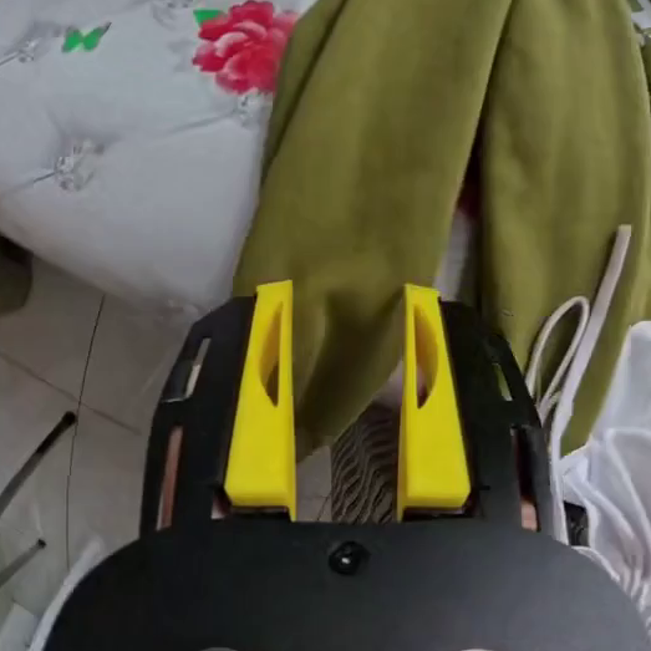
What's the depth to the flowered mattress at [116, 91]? 0.158 m
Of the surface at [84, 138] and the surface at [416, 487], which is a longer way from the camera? the surface at [84, 138]
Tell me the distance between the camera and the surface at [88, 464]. 0.957 m
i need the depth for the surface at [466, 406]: 0.078 m
